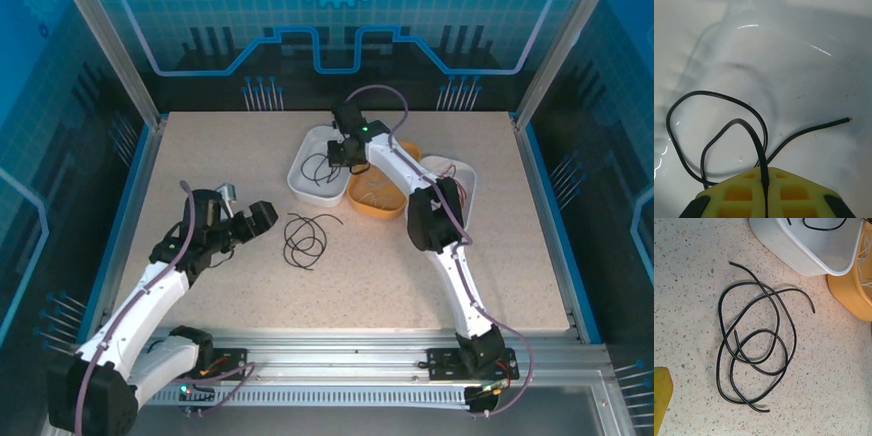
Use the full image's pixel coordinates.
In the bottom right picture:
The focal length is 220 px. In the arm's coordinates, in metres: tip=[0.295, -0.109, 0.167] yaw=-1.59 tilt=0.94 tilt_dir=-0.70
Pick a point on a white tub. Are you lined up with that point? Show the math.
White tub: at (781, 243)
Spot straight below the gripper: (674, 359)
Error right in the picture ≈ 0.094 m
Error up in the picture ≈ 0.134 m
Picture right, in the arm's axes = (cos(yaw), sin(yaw)) = (cos(-1.59), sin(-1.59)) = (-0.019, -1.000)
Picture up, in the arm's axes = (-sin(yaw), cos(yaw)) = (1.000, -0.019)
Move = error right × picture right + error up × picture up = 0.094 × (-0.019, -1.000) + 0.134 × (1.000, -0.019) = (0.132, -0.097) m
Goal = tip + move = (0.295, -0.109) + (0.132, -0.097) = (0.427, -0.206) m
Distance to move = √(0.132² + (-0.097)²) = 0.164 m
Lined up (within 0.02 m)? 0.164 ≥ 0.02, so no
